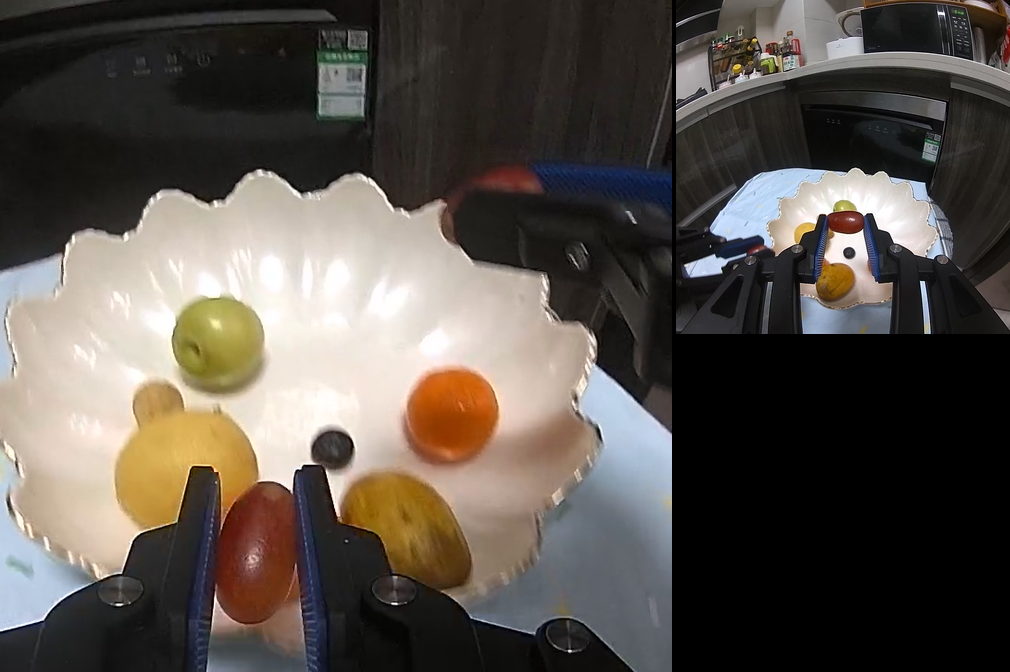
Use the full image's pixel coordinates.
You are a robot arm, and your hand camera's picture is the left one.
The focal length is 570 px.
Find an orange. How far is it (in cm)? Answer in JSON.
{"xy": [451, 413], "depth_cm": 24.9}
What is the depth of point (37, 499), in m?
0.20
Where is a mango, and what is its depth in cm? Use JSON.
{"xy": [409, 528], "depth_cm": 18.0}
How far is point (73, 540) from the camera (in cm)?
19.7
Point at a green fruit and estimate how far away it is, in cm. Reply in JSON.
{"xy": [215, 342], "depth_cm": 28.4}
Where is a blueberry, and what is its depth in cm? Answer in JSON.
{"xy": [330, 446], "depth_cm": 26.4}
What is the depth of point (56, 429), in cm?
25.6
